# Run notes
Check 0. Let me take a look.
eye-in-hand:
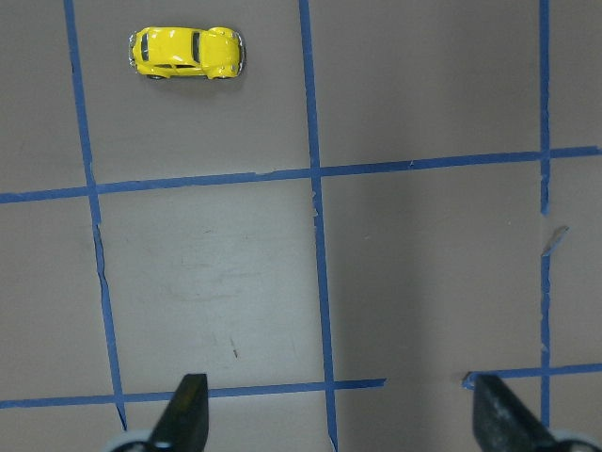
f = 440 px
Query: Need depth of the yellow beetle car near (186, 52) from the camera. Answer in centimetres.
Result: About 42.2 cm.
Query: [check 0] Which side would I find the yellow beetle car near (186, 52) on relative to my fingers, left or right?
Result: Left.
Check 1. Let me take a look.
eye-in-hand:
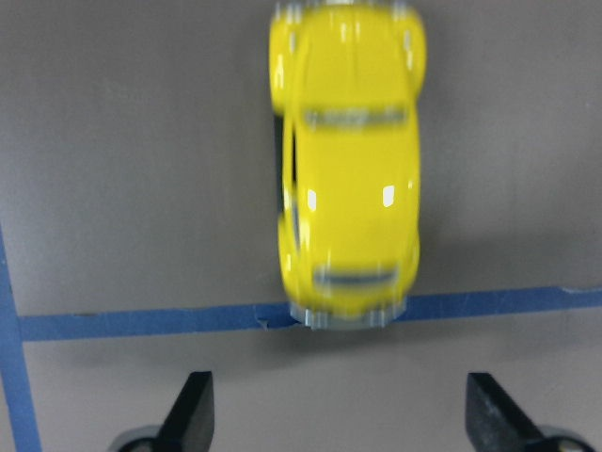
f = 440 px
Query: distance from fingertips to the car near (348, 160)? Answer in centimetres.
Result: About 8.6 cm.
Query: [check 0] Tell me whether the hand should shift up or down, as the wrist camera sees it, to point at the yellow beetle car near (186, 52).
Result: Up.
